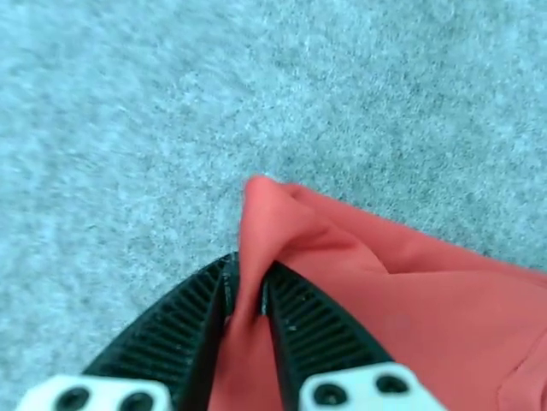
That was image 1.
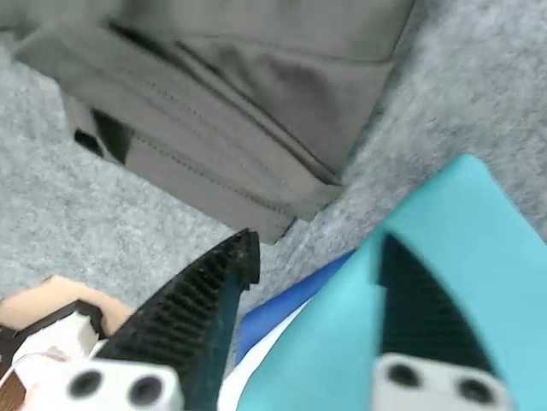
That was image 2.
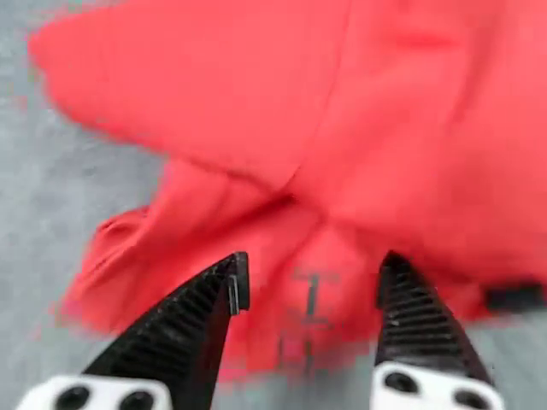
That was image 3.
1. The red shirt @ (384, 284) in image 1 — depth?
The red shirt @ (384, 284) in image 1 has a depth from the camera of 14.1 cm.
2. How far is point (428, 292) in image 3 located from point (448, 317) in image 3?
Measured point to point, point (428, 292) in image 3 and point (448, 317) in image 3 are 1.0 cm apart.
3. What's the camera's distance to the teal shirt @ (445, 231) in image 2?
The camera's distance to the teal shirt @ (445, 231) in image 2 comes out to 14.9 cm.
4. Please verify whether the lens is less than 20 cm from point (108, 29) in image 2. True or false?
True.
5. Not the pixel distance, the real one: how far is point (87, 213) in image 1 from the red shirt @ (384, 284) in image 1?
Point (87, 213) in image 1 and the red shirt @ (384, 284) in image 1 are 10.6 cm apart.
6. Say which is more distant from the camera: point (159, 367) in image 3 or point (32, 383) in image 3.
Of the pair point (159, 367) in image 3 and point (32, 383) in image 3, the one farther out is point (32, 383) in image 3.
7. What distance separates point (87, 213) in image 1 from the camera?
Along the camera's viewing axis, point (87, 213) in image 1 is 12.7 cm out.
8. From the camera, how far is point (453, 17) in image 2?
Point (453, 17) in image 2 appears at a camera distance of 13.9 cm.
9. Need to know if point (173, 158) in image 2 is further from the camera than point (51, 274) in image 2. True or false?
False.
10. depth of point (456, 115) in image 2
Point (456, 115) in image 2 sits 15.6 cm from the camera.
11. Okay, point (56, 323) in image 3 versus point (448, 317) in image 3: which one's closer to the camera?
Between point (56, 323) in image 3 and point (448, 317) in image 3, the one more in the foreground is point (448, 317) in image 3.
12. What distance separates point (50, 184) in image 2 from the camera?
In camera coordinates, point (50, 184) in image 2 has a depth of 18.8 cm.
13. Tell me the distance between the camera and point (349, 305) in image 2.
The distance between the lens and point (349, 305) in image 2 is 15.0 cm.
